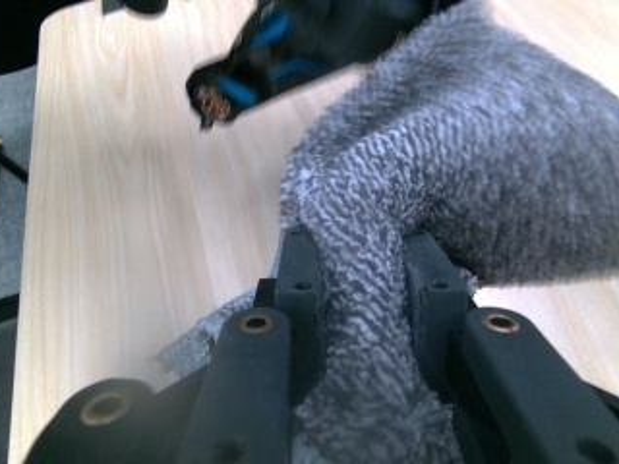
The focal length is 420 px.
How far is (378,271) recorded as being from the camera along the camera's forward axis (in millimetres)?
88

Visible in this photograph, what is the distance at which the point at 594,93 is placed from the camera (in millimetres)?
94

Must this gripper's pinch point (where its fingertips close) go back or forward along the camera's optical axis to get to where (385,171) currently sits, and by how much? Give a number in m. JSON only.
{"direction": "back", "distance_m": 0.020}

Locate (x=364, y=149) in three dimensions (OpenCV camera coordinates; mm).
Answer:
(12, -18, 94)

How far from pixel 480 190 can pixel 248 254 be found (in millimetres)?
160

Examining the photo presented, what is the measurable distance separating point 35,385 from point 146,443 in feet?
0.678

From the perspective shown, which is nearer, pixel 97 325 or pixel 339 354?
pixel 339 354

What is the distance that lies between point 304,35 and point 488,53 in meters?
0.052

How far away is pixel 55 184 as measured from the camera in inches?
11.32

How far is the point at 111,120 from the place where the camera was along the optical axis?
314 mm

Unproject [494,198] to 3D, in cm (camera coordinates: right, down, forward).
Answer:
(4.2, -0.8, 9.6)

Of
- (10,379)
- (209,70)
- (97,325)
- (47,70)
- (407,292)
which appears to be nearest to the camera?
(407,292)

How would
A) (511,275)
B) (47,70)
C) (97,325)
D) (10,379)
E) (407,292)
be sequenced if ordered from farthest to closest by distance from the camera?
(47,70)
(10,379)
(97,325)
(511,275)
(407,292)

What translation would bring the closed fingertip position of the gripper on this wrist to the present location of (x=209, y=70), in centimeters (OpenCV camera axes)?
(-5.2, -7.3, 6.1)

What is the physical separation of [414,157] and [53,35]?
43.0 cm

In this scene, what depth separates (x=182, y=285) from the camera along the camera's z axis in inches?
9.12

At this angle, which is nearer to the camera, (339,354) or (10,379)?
(339,354)

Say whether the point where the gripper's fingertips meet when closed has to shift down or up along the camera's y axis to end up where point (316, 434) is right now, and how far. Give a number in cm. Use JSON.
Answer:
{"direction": "down", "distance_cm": 3.0}

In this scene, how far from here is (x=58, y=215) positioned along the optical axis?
0.891ft

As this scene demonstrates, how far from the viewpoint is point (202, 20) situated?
0.368 m

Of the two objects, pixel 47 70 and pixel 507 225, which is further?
pixel 47 70

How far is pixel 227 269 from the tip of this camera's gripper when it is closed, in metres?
0.134

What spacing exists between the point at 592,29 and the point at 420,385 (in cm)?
32.7

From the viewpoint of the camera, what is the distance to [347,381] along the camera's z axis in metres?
0.078

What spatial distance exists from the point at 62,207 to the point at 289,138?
0.154 meters

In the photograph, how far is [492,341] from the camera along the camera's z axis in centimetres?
6.5

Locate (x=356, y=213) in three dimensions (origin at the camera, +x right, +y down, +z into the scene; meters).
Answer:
(0.010, -0.004, 0.093)
